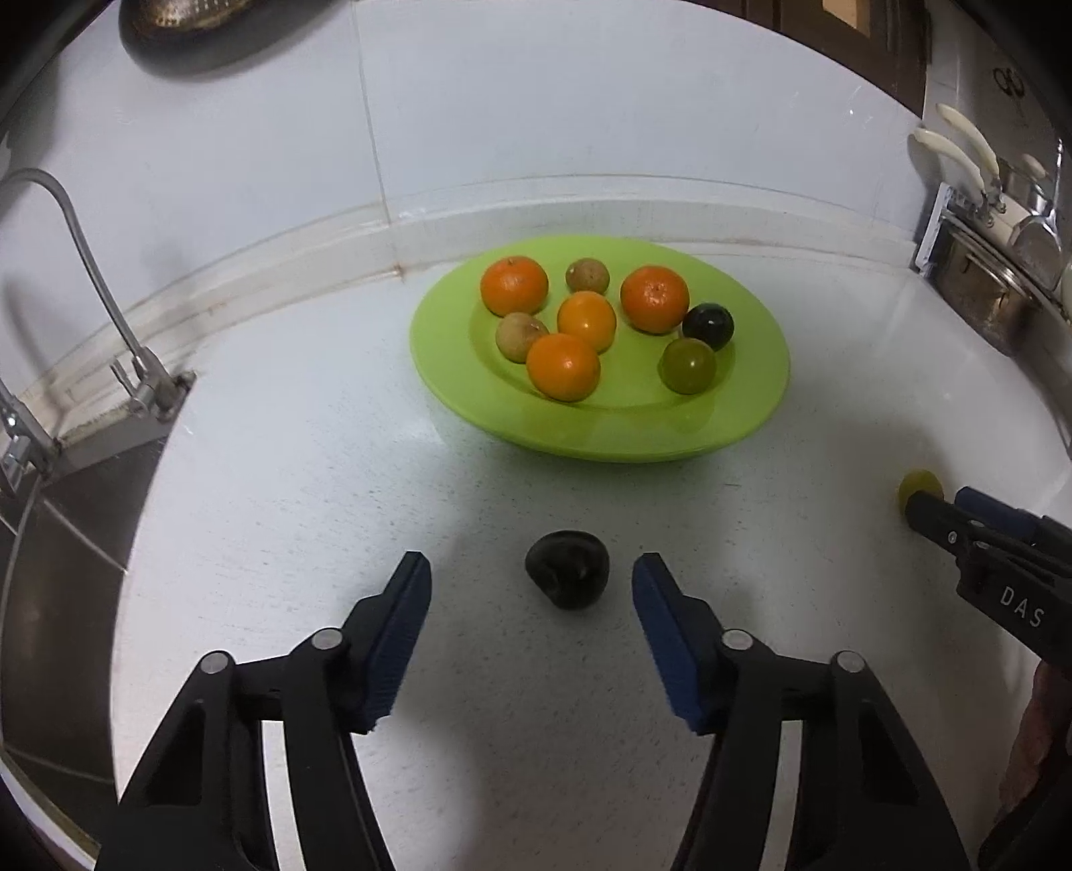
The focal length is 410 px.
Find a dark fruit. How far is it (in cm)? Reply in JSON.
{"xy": [567, 563], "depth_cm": 12.8}
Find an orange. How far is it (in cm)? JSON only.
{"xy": [653, 291], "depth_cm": 20.7}
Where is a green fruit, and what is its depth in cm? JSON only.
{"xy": [687, 364], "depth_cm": 18.3}
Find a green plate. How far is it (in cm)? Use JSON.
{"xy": [630, 421], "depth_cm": 17.7}
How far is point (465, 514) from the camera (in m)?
0.165
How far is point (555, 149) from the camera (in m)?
0.264
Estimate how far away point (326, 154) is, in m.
0.223
